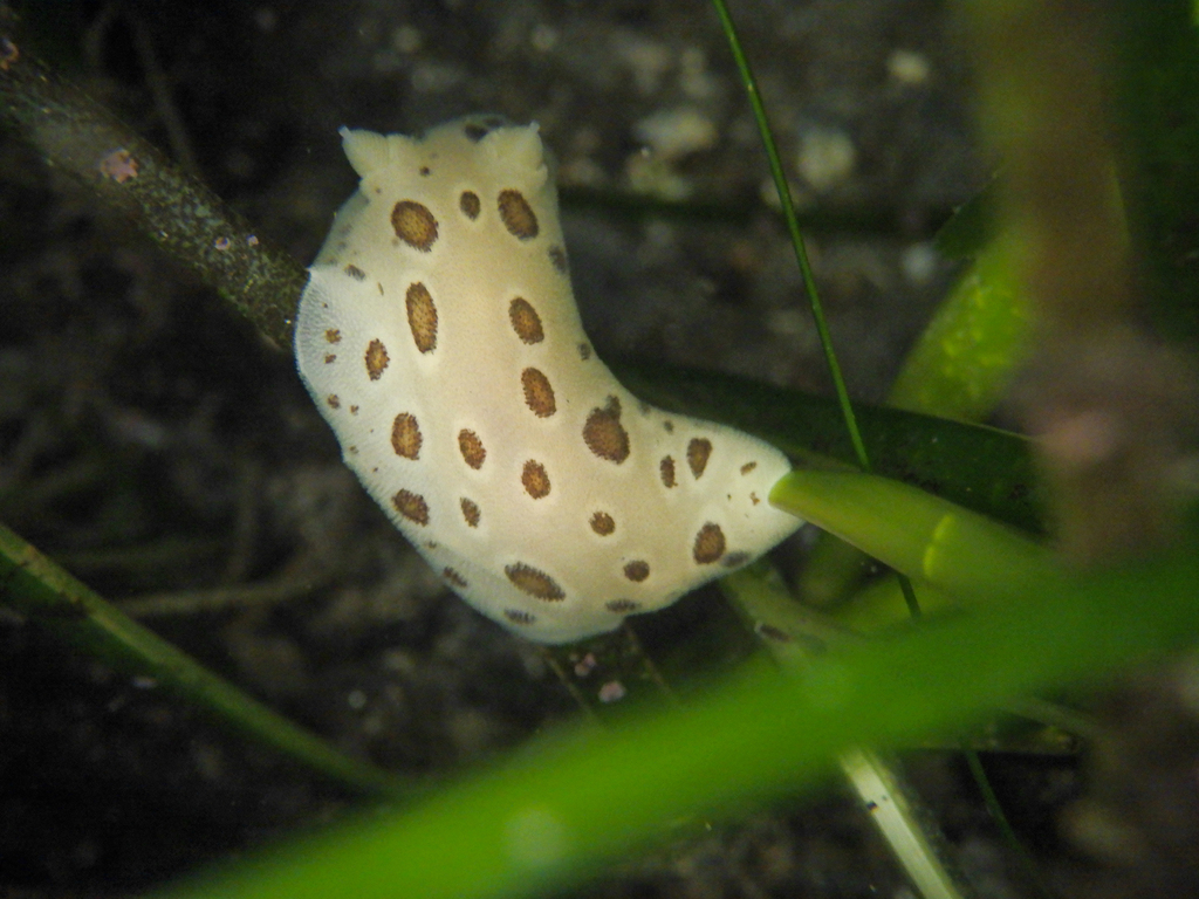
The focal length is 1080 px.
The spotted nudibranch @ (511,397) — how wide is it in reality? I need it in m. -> 0.021 metres
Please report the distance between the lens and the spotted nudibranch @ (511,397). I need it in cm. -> 8.5 centimetres
